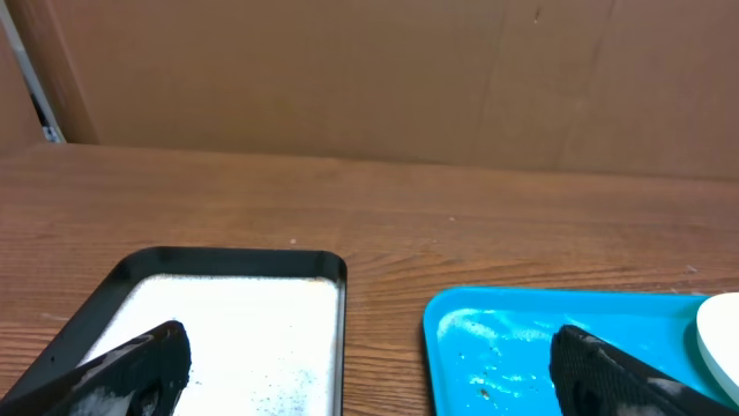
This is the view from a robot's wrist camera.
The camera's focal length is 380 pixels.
What's the distance to the surface at (94, 335) from the camera position? Measure in centimeters.
Roughly 26.6 cm.
distance the cardboard wall near (370, 80) and the surface at (181, 298)
Measure in centimeters.
roughly 39.3 cm
what is distance between the surface at (469, 247) and the surface at (319, 120)
Measure in centimeters.
Around 31.8 cm, point to point.
Quick one: depth of the surface at (319, 120)? Measure in centimeters.
About 59.6 cm from the camera.
What depth would a depth sensor at the camera report for the cardboard wall near (370, 80)? Measure in centimeters.
The camera is 55.4 cm from the cardboard wall near (370, 80).
